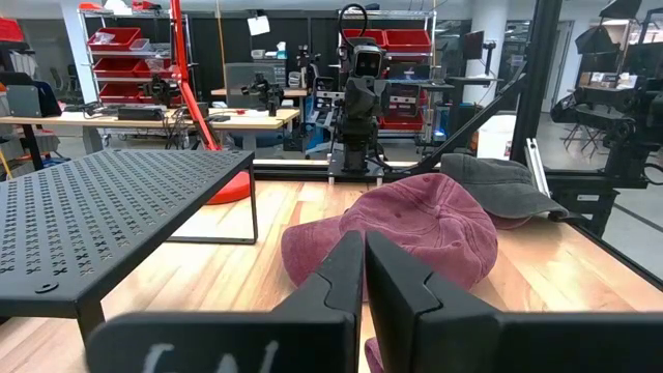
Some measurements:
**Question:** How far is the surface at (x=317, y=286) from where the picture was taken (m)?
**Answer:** 0.068 m

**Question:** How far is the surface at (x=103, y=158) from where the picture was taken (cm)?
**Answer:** 43.1 cm

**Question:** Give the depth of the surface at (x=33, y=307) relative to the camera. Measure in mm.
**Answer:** 164 mm

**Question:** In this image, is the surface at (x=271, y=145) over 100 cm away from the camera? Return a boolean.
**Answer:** true

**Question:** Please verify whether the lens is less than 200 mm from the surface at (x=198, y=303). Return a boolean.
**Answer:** false

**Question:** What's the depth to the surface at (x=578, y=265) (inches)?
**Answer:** 17.5 in

